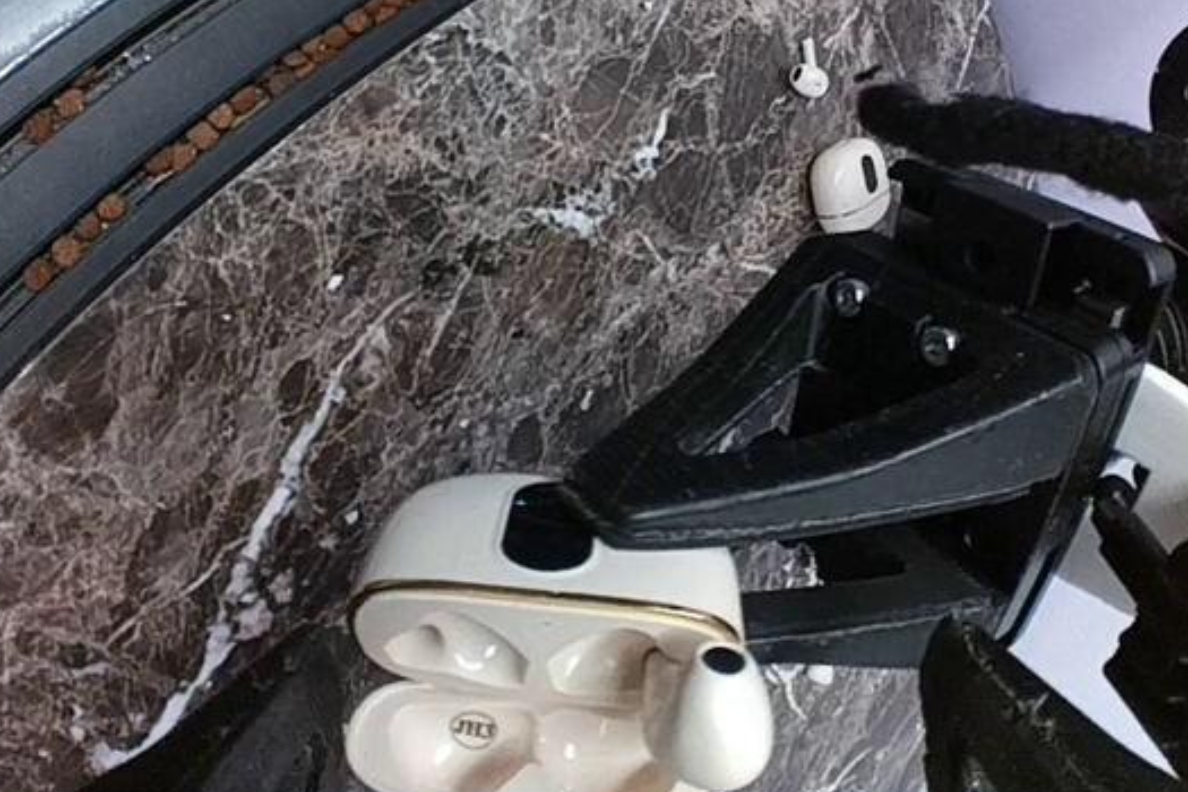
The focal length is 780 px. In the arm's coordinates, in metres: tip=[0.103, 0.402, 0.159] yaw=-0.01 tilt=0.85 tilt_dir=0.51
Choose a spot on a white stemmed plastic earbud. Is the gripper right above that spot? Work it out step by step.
White stemmed plastic earbud: at (707, 709)
Where the gripper would land: (635, 675)
Error right in the picture ≈ -0.003 m
Error up in the picture ≈ 0.003 m
Picture right, in the arm's axes = (cos(yaw), sin(yaw)) = (cos(-0.01), sin(-0.01)) = (1.000, -0.010)
Picture up, in the arm's axes = (-sin(yaw), cos(yaw)) = (0.010, 1.000)
Move = error right * picture right + error up * picture up = -0.003 * (1.000, -0.010) + 0.003 * (0.010, 1.000) = (-0.003, 0.003) m
Goal = tip + move = (0.103, 0.402) + (-0.003, 0.003) = (0.100, 0.405) m
Length of the move = sqrt((-0.003)^2 + 0.003^2) = 0.004 m
Lined up (within 0.02 m)? 0.004 < 0.02, so yes
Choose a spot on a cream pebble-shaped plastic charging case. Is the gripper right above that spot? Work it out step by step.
Cream pebble-shaped plastic charging case: at (510, 720)
Where the gripper would land: (635, 675)
Error right in the picture ≈ -0.011 m
Error up in the picture ≈ -0.011 m
Picture right, in the arm's axes = (cos(yaw), sin(yaw)) = (cos(-0.01), sin(-0.01)) = (1.000, -0.010)
Picture up, in the arm's axes = (-sin(yaw), cos(yaw)) = (0.010, 1.000)
Move = error right * picture right + error up * picture up = -0.011 * (1.000, -0.010) + (-0.011) * (0.010, 1.000) = (-0.011, -0.011) m
Goal = tip + move = (0.103, 0.402) + (-0.011, -0.011) = (0.092, 0.391) m
Length of the move = sqrt((-0.011)^2 + (-0.011)^2) = 0.016 m
Lined up (within 0.02 m)? 0.016 < 0.02, so yes
